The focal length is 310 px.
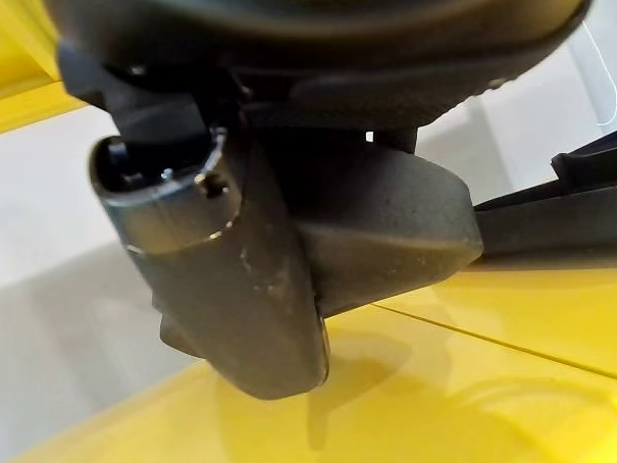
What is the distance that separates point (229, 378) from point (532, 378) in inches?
5.39

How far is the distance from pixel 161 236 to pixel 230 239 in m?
0.01

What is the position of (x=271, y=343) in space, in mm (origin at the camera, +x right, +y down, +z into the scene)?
(-8, 25, 68)

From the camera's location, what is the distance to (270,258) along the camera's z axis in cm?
5.8

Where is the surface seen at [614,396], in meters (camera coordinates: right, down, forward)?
(0.115, 0.062, 0.110)

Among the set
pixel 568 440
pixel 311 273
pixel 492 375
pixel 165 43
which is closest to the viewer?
pixel 165 43

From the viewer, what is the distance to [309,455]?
4.95 inches

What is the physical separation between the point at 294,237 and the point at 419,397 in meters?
0.13

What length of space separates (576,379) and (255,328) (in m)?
0.14

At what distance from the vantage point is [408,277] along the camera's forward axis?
8.1 cm

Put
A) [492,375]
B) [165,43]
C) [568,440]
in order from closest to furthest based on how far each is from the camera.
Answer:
[165,43] < [568,440] < [492,375]

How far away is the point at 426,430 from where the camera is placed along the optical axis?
0.13 metres

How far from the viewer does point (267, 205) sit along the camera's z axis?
0.06 meters

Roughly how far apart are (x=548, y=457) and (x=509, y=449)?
0.02 m

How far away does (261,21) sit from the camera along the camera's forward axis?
43 mm

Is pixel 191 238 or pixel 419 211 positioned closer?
pixel 191 238

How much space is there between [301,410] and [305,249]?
0.12 metres

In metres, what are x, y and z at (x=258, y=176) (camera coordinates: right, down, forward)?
(-0.009, -0.010, 0.057)

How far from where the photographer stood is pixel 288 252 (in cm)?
6.1

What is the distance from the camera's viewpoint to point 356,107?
0.184 ft

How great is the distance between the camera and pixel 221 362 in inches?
2.79

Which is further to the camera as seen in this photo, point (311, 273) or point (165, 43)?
point (311, 273)
